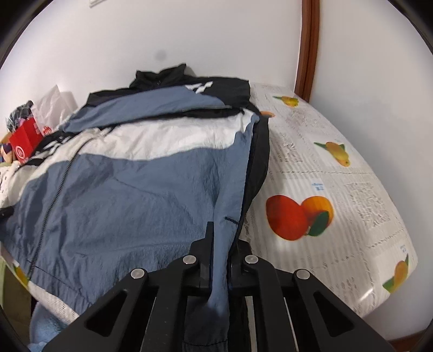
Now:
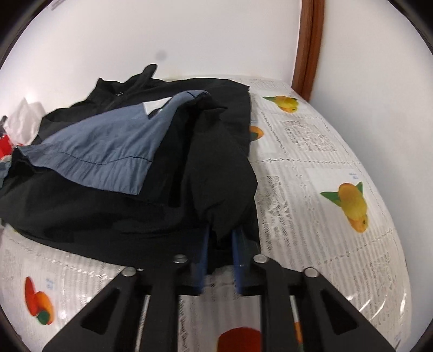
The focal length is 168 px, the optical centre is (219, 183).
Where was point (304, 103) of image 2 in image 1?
[303, 101]
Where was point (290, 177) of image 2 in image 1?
[295, 132]
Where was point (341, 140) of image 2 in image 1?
[330, 122]
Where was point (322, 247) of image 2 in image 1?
[320, 161]
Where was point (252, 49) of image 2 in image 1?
[263, 62]
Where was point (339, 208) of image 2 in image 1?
[328, 148]
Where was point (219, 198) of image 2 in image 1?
[260, 122]
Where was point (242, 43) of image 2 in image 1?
[256, 56]
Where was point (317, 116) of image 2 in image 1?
[312, 109]
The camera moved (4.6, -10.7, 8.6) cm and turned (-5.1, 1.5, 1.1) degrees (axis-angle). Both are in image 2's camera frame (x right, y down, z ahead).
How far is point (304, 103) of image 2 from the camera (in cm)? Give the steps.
Match in image 1: (303, 101)
Lens distortion: too large to triangulate
Depth by eye: about 31.8 cm
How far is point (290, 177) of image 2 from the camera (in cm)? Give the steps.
Match in image 1: (295, 132)
Lens distortion: too large to triangulate
Depth by eye: about 16.9 cm
